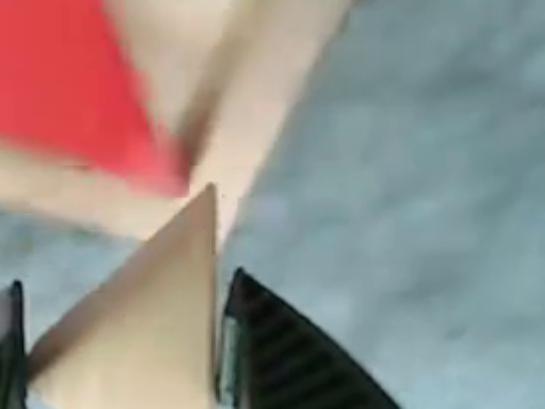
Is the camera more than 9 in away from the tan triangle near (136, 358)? No
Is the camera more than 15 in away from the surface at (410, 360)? No
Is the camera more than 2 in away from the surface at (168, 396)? Yes
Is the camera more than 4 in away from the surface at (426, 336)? Yes
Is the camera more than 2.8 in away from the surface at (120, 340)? Yes
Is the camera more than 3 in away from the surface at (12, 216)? Yes
